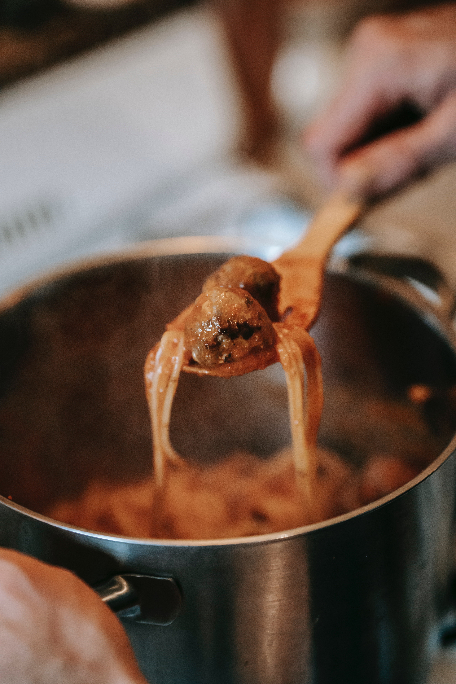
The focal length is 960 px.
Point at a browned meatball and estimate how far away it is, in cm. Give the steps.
Location: (226, 326)
Endpoints: (185, 337), (267, 316)
Apparent size = √((267 − 185)² + (337 − 316)²) = 85 px
Physical size ≈ 3.7 cm
Depth = focal length × physical size ÷ apparent size = 960 × 3.7 ÷ 85 = 41.8 cm
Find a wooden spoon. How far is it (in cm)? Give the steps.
Location: (292, 282)
Endpoints: (219, 375), (358, 199)
Apparent size = √((358 − 219)² + (375 − 199)²) = 224 px
Physical size ≈ 12.0 cm
Depth = focal length × physical size ÷ apparent size = 960 × 12.0 ÷ 224 = 51.4 cm
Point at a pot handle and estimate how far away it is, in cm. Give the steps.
Location: (142, 598)
Endpoints: (93, 587), (181, 605)
Apparent size = √((181 − 93)² + (605 − 587)²) = 90 px
Physical size ≈ 3.6 cm
Depth = focal length × physical size ÷ apparent size = 960 × 3.6 ÷ 90 = 38.4 cm
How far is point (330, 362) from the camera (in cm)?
61.8
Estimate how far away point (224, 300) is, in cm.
42.1
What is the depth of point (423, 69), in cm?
62.6
